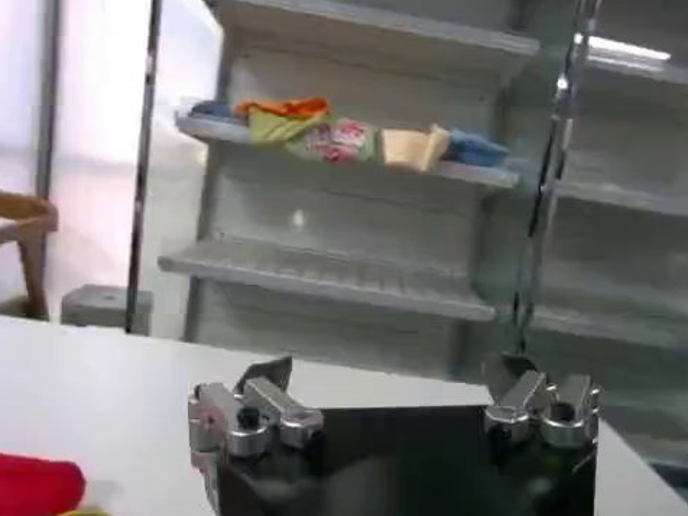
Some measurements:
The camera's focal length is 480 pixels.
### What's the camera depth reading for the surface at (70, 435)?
0.38 meters.

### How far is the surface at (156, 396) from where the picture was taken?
0.45 meters.

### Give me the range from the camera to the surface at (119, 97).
1.84 meters.

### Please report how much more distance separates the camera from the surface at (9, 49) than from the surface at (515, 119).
0.52 meters.

